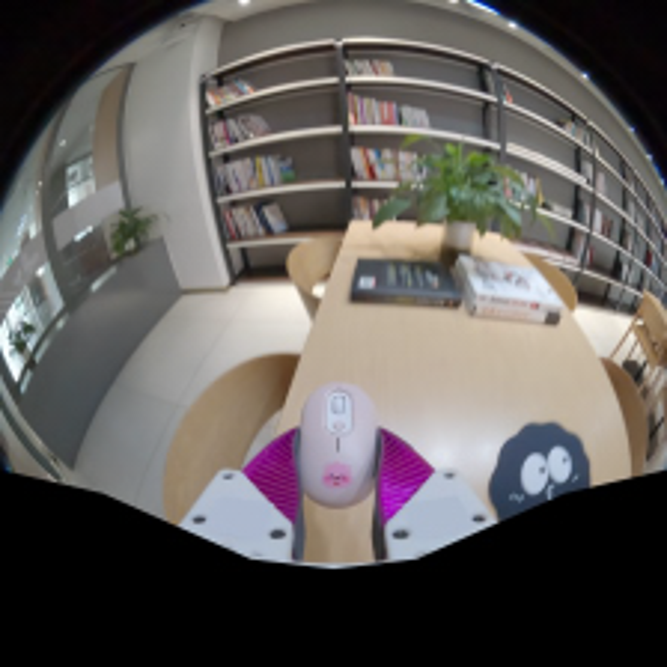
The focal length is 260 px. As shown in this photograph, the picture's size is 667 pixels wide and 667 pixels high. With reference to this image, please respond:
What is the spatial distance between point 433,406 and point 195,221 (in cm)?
224.4

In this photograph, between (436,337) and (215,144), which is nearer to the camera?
(436,337)

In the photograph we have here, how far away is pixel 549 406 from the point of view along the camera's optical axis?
31.4cm

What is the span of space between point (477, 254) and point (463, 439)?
70.0 cm

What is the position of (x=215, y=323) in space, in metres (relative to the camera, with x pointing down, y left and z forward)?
(-0.078, 0.949, 1.944)

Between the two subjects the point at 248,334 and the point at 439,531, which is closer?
the point at 439,531

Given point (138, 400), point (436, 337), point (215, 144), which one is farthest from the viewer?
point (215, 144)

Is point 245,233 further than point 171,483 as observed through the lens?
Yes

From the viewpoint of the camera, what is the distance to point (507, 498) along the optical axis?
0.720 feet

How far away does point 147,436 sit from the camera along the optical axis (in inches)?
45.49

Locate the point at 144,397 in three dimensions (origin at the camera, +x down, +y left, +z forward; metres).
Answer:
(0.441, 1.290, 1.377)

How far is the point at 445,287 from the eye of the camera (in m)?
0.552

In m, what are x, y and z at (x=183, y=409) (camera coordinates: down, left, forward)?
(0.458, 0.903, 1.320)

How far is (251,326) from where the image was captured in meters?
1.879

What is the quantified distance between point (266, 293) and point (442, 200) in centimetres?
188.6

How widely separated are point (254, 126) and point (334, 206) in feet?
3.239

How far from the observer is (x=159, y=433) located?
117.8 centimetres

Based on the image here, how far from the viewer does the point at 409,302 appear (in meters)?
0.545

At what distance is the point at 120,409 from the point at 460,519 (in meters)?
2.025

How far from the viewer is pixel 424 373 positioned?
40.5 centimetres

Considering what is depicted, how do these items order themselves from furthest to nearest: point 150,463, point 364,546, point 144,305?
point 144,305 > point 150,463 > point 364,546

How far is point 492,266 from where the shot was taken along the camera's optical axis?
1.921 feet

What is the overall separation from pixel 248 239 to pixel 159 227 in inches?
37.19
